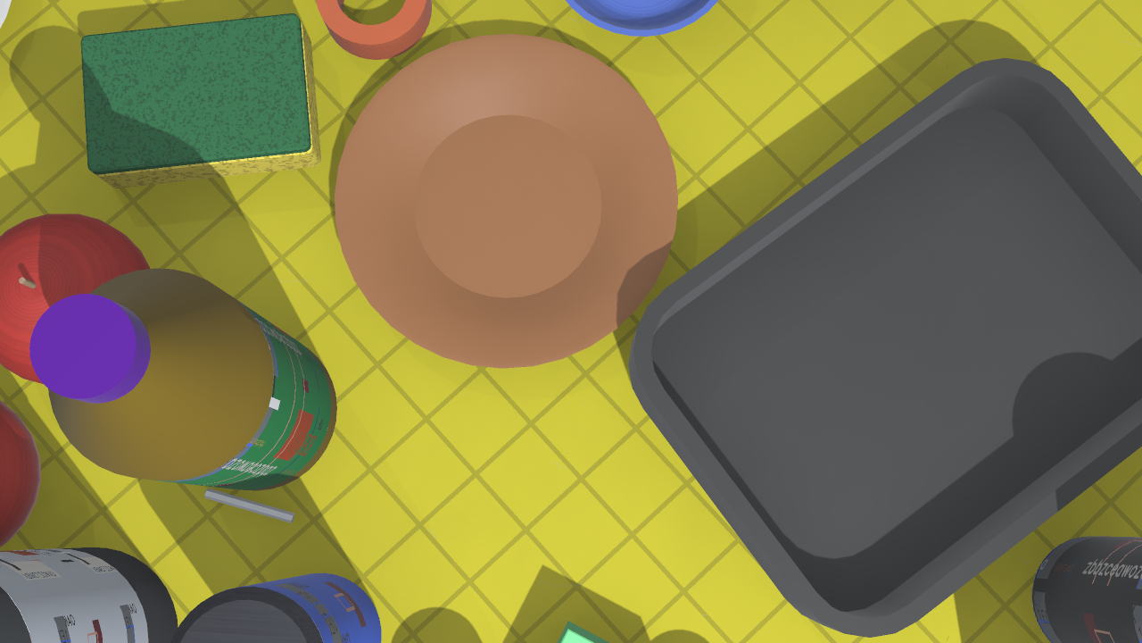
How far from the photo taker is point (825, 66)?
0.592 m

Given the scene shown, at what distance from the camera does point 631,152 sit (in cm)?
57.2

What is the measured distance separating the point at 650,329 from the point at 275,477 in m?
0.165

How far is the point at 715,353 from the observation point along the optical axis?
22.35 inches

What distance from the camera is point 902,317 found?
22.46 inches

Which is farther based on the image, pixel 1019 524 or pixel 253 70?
pixel 253 70

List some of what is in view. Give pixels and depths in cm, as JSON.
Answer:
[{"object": "tray", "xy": [913, 350], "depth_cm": 56.8}, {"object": "bottle", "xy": [182, 384], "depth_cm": 39.6}]

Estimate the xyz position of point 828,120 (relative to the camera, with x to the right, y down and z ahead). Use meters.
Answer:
(0.118, -0.092, 0.588)

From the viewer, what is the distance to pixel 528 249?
0.574 meters

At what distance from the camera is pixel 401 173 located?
57.6 cm

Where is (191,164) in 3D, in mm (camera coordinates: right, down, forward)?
(-166, -68, 561)

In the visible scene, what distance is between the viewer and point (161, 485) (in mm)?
562

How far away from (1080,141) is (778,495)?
198 millimetres

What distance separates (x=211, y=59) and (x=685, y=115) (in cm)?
21.2

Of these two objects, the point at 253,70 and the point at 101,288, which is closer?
the point at 101,288

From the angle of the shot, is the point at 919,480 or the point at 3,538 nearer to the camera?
the point at 3,538

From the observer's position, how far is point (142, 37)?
0.562 m

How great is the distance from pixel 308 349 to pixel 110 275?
8.8 cm
